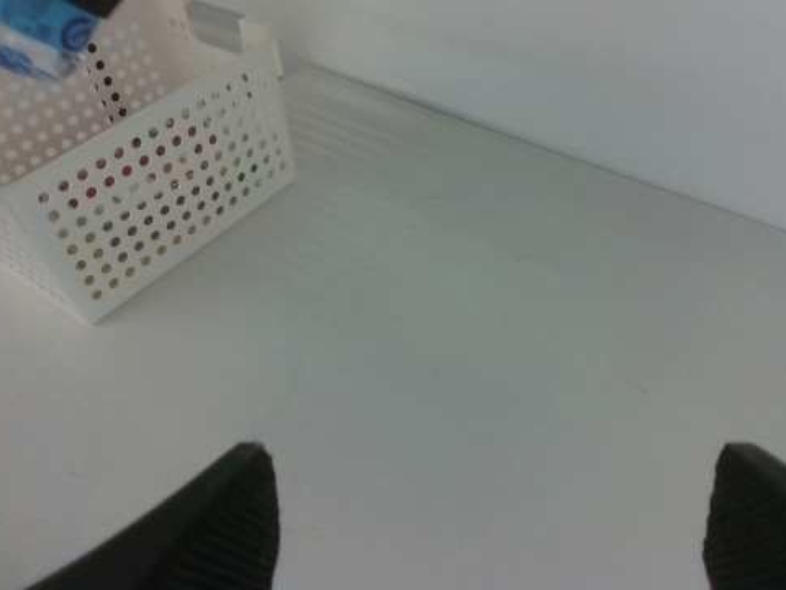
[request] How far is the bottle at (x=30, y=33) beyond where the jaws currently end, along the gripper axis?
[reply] About 33.7cm along the axis.
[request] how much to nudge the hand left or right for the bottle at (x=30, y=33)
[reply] Looks like 24.5cm to the left.
